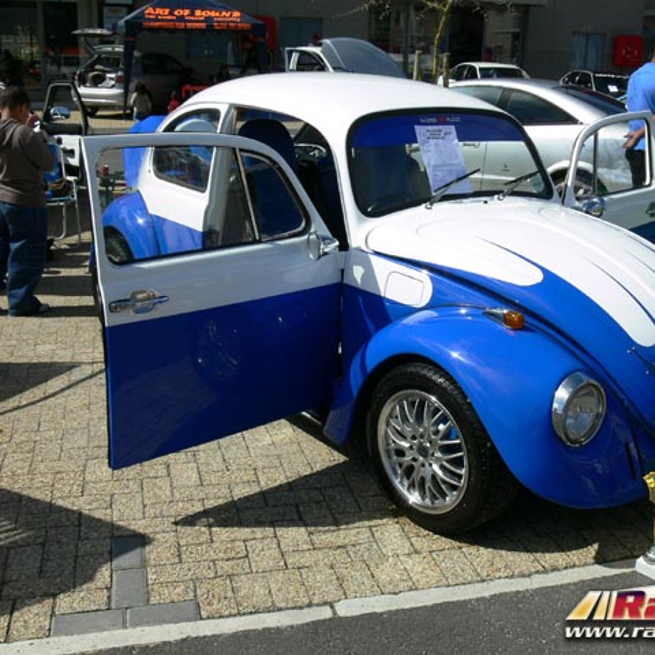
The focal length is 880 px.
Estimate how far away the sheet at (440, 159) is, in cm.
358.0
